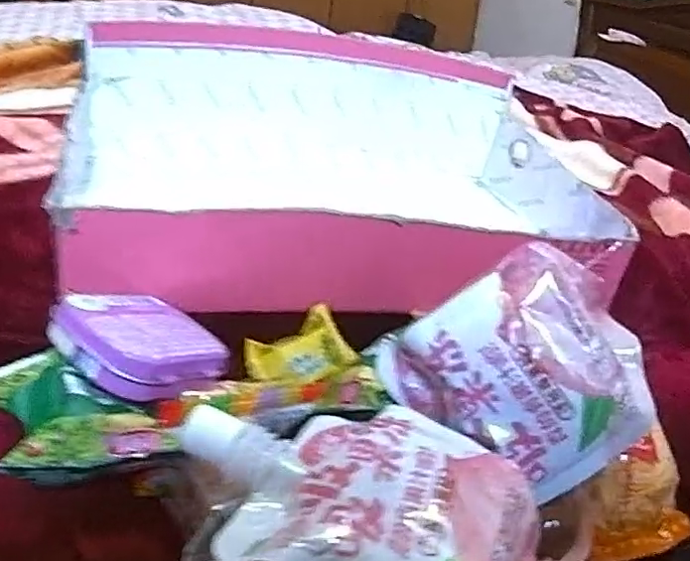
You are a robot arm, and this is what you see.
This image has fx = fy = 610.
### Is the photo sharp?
No, it is rather blurry, and the printed text is smeared.

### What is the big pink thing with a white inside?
An open, empty box

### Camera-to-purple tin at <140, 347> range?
17.7 cm.

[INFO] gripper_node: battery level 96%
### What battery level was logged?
The logged battery level was 96%.

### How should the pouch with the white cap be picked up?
Grip it gently around its body without squeezing hard, so that it doesn't burst or leak.

